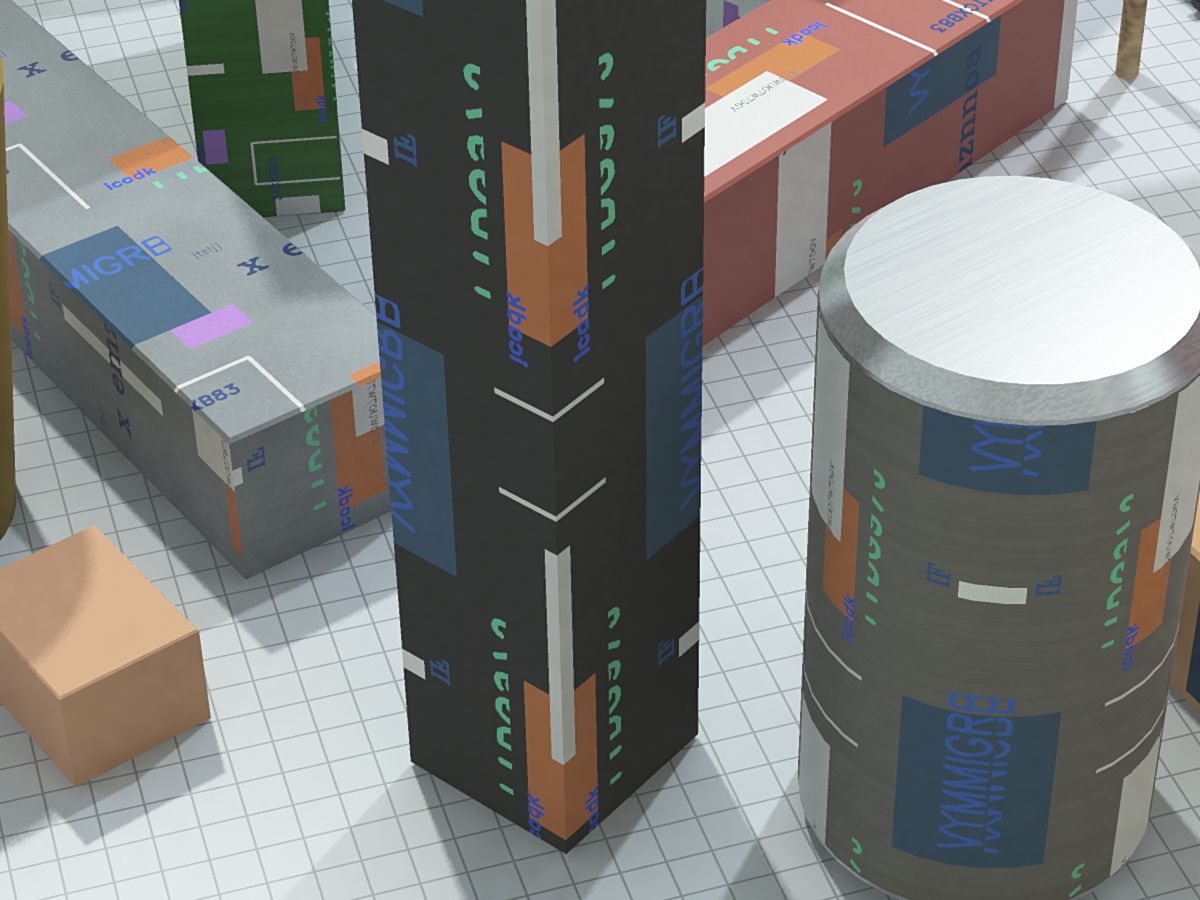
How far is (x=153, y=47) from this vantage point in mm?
765

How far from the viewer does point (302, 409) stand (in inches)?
23.00

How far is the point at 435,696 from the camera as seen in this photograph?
54.0 centimetres

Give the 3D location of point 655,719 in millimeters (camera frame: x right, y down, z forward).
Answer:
(10, 51, 545)

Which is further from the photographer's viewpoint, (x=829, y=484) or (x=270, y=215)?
(x=270, y=215)

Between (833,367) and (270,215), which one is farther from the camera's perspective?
(270,215)

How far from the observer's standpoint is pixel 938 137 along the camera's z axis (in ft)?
2.287

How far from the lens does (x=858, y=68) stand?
67.4cm

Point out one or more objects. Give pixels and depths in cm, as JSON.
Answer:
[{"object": "can", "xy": [996, 536], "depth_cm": 46.4}]

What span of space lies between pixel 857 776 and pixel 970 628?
0.158 feet

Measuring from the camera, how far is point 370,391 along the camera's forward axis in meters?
0.593

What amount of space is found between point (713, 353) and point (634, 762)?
14.0 centimetres

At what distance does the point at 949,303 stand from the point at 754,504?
15.6 cm

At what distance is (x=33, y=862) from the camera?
21.24 inches

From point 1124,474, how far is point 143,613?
0.199 meters

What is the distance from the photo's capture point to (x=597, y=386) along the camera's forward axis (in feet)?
1.575

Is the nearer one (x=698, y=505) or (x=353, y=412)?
(x=698, y=505)

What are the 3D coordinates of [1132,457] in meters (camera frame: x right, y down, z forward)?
(0.084, 0.001, 0.458)
